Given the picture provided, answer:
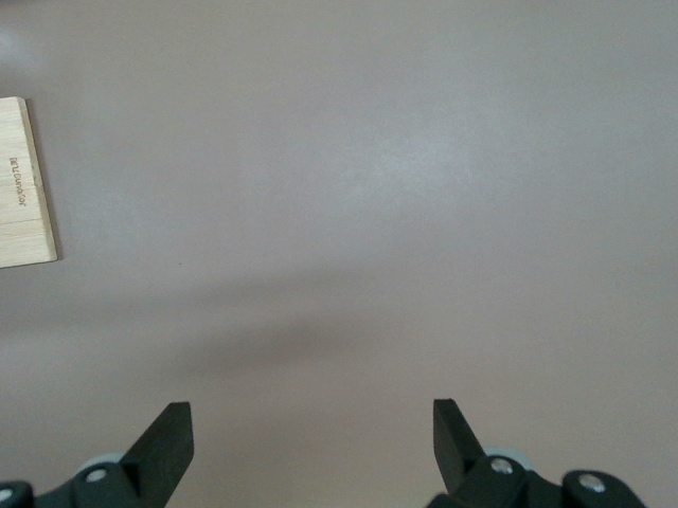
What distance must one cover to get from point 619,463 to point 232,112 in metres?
0.789

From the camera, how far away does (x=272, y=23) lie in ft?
1.858

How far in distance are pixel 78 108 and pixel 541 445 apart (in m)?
0.857

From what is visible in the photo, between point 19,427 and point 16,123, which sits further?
point 19,427

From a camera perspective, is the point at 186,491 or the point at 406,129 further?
the point at 186,491

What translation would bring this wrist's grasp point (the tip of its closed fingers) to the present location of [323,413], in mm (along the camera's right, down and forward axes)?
(-17, 184, 469)

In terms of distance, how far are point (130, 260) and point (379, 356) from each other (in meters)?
0.401

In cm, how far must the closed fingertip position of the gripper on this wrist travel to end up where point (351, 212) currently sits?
44.8

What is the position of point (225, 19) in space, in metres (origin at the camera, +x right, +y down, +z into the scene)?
(-0.163, -0.330, 0.568)

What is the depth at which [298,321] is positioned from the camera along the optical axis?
61.6cm

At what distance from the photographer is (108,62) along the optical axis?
0.579m

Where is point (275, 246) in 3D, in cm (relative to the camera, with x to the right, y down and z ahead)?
(-9.6, -1.4, 60.4)

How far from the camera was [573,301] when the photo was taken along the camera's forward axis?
601mm

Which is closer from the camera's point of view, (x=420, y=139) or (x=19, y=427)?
(x=420, y=139)

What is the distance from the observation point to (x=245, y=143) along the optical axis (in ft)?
1.926

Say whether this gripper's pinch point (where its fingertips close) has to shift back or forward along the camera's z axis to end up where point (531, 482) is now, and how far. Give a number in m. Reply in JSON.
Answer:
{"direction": "back", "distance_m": 0.063}

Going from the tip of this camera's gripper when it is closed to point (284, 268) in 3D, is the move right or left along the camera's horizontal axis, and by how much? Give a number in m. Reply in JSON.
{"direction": "left", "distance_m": 0.073}

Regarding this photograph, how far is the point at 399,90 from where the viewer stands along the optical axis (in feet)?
1.878

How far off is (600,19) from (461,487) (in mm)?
677

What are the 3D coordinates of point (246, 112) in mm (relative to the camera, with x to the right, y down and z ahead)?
(-135, -204, 582)

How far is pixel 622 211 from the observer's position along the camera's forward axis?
1.914ft

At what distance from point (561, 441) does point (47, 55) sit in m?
0.954

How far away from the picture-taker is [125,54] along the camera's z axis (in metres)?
0.577

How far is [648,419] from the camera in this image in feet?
2.033

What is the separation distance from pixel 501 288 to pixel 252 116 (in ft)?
1.437
